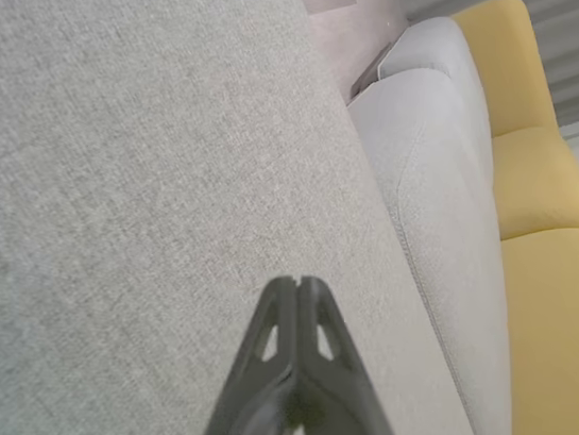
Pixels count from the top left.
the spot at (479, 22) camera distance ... 102 in
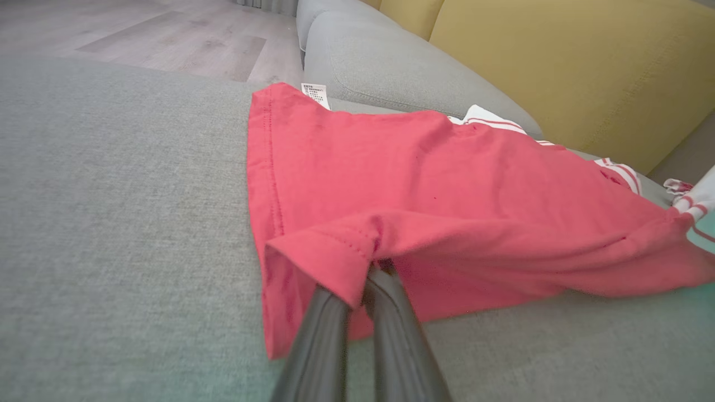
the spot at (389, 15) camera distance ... 78 in
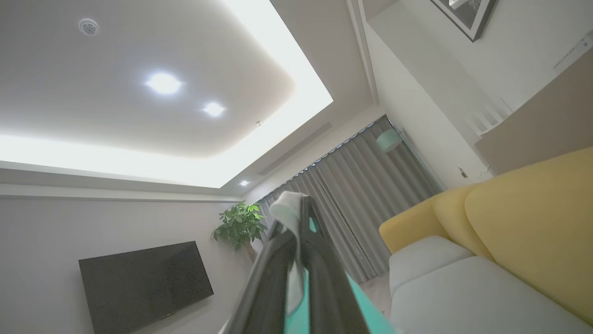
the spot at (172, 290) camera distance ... 91 in
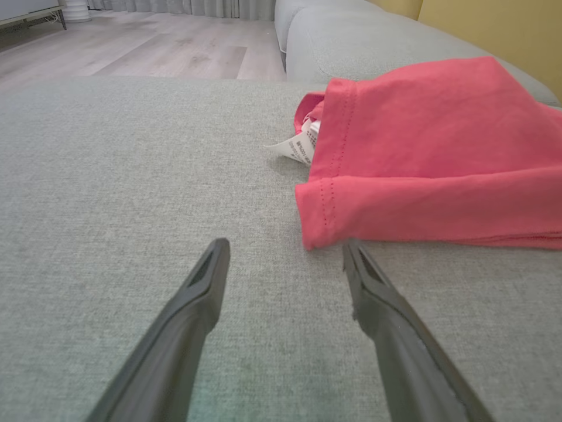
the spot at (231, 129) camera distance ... 9 in
